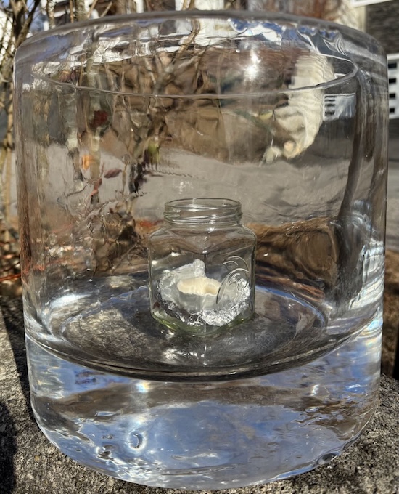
Input: Report the depth value at the jar rim seen at (x=202, y=211).
Output: around 47.6 cm
Input: How wide is the small glass jar where the fingers would close on it?
Output: around 5.8 cm
Input: How long is the jar rim seen at (x=202, y=211), as best you can tell?
Output: around 4.5 cm
Input: Guess how far the small glass jar is from the lens.
Output: around 46.8 cm
